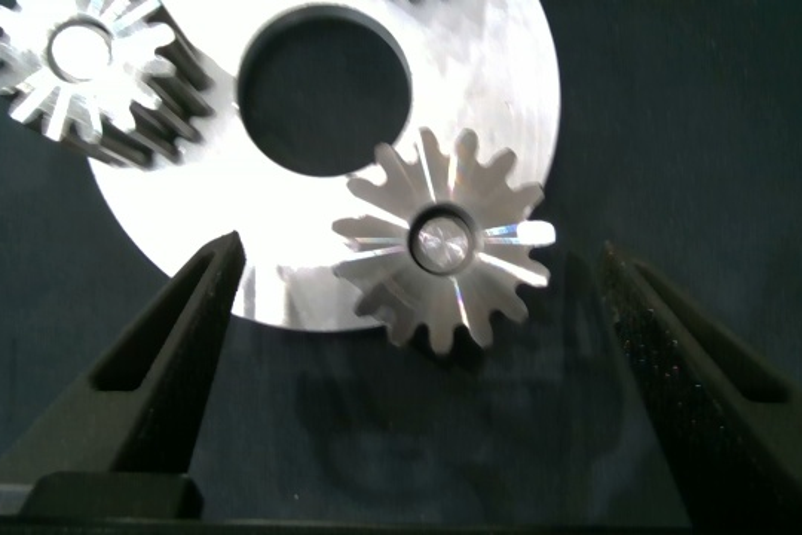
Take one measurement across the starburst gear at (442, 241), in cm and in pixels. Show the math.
Physical size ≈ 4.4 cm
Edge pixels: (439, 353), (446, 156)
Size in the image = √((446 - 439)² + (353 - 156)²) = 197 px
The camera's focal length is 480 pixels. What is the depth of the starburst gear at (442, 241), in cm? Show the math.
Distance = focal length × physical size / size in the image = 480 × 4.4 / 197 = 10.7 cm
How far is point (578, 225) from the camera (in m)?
0.152
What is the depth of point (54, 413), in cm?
7.3
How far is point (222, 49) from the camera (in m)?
0.136
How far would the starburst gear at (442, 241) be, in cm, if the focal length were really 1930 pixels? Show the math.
Distance = focal length × physical size / size in the image = 1930 × 4.4 / 197 = 43.1 cm
